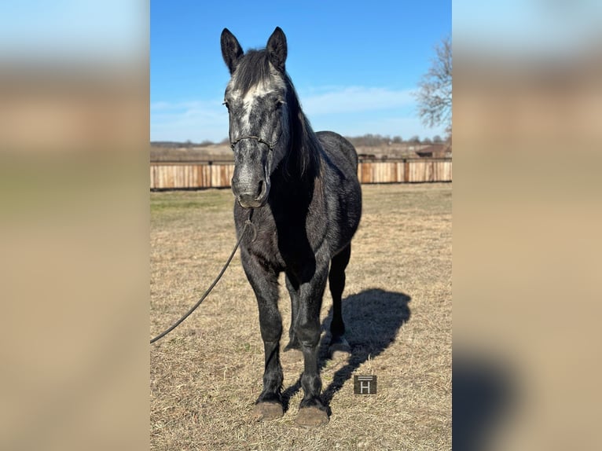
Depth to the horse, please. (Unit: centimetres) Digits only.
327
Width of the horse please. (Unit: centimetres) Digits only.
61
